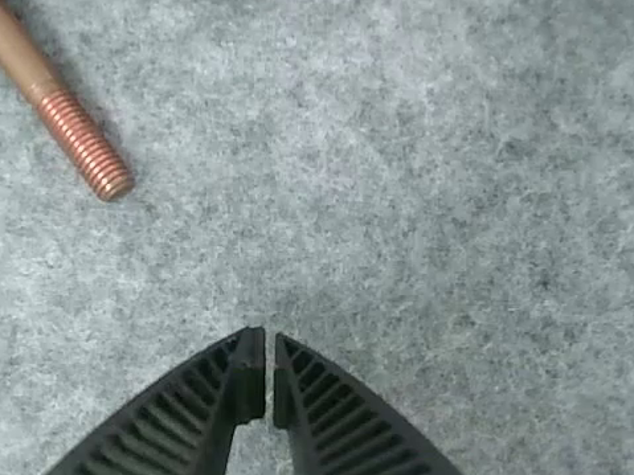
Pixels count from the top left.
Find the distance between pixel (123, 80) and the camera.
0.15 m.
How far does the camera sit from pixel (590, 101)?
0.15 m.
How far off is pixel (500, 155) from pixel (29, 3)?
0.12 m.
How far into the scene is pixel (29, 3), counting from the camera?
0.15 m.
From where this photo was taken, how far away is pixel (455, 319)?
0.14 m.
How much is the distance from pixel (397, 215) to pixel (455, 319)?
0.03 m.
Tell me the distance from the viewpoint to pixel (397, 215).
0.14 m.
